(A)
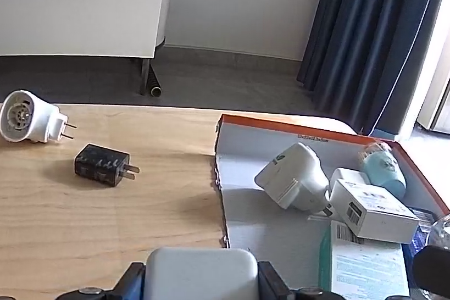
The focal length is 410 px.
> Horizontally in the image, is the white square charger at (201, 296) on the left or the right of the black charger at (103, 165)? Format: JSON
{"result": "right"}
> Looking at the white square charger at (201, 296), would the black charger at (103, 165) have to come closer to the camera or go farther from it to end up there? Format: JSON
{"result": "closer"}
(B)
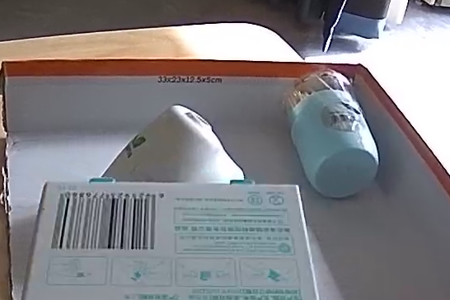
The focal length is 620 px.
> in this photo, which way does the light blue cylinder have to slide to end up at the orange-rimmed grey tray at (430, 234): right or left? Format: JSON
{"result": "right"}
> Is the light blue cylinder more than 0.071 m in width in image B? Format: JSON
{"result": false}
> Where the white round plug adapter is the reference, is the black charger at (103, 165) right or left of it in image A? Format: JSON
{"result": "right"}
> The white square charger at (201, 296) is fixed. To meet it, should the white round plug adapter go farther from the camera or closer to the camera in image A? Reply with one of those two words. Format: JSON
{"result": "closer"}
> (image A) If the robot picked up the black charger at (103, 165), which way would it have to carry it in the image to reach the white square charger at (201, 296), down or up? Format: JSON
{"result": "down"}
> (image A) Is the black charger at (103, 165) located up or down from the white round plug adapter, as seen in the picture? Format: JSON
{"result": "down"}
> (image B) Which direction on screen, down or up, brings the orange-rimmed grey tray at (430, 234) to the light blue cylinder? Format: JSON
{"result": "up"}
